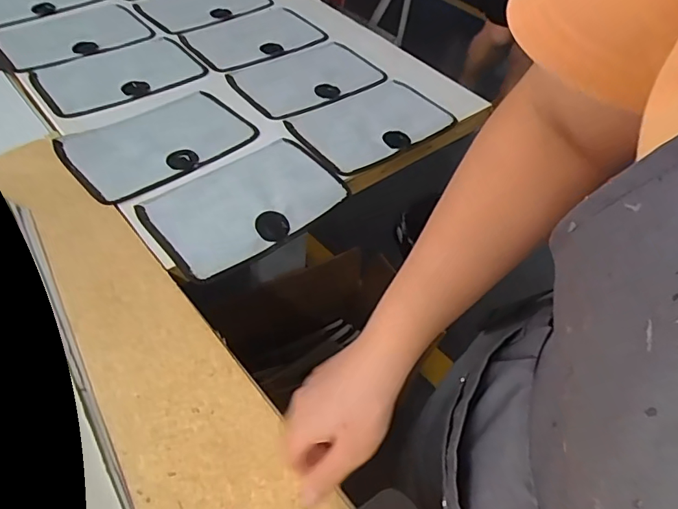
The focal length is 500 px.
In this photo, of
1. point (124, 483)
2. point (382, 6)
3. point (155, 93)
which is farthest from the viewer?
point (382, 6)

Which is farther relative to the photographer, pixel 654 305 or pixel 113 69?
pixel 113 69

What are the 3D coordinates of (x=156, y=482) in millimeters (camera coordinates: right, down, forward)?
(-138, 172, 379)

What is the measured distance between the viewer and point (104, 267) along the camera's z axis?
49.9 centimetres

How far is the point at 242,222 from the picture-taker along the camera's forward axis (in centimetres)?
55.3

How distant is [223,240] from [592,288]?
16.63 inches

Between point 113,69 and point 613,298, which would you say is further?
point 113,69

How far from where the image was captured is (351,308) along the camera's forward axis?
121.4cm

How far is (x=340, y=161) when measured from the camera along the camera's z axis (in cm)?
62.9

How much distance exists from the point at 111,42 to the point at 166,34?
96 mm

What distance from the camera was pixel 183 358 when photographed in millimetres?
443

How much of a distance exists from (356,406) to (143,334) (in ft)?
0.744

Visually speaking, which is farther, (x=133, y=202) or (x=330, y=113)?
(x=330, y=113)

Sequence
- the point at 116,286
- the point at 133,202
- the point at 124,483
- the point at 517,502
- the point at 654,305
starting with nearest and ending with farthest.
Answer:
the point at 654,305 → the point at 517,502 → the point at 124,483 → the point at 116,286 → the point at 133,202

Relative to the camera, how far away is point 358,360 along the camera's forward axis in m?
0.342

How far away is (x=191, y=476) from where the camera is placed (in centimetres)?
38.4

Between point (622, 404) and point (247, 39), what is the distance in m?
0.832

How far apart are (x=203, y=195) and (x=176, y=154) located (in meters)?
0.085

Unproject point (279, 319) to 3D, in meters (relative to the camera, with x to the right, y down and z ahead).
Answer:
(-0.135, 0.145, 1.124)

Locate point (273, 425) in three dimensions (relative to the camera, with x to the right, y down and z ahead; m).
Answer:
(-0.053, 0.140, 0.411)

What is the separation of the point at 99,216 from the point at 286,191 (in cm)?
20.8

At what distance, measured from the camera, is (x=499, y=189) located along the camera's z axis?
0.304 m

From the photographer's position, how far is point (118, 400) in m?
0.415
